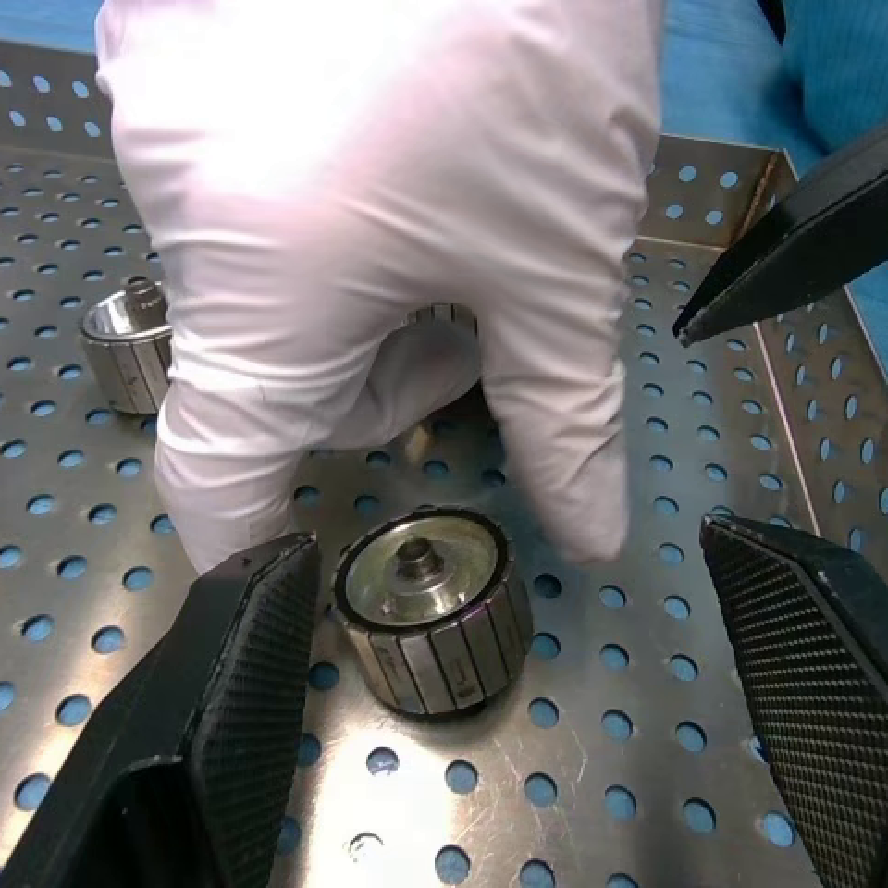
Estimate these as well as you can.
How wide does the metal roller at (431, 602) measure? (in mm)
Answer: 32
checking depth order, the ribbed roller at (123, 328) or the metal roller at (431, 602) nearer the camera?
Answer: metal roller
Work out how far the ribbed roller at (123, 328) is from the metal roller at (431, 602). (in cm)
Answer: 11.4
